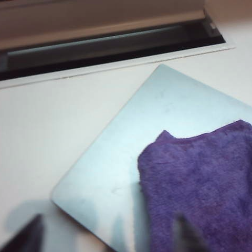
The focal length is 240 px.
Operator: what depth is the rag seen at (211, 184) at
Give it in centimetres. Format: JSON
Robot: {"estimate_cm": 20.1}
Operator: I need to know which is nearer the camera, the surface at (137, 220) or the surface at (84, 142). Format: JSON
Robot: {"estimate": "surface at (137, 220)"}
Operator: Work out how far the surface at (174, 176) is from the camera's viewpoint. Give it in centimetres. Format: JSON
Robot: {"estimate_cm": 20.0}
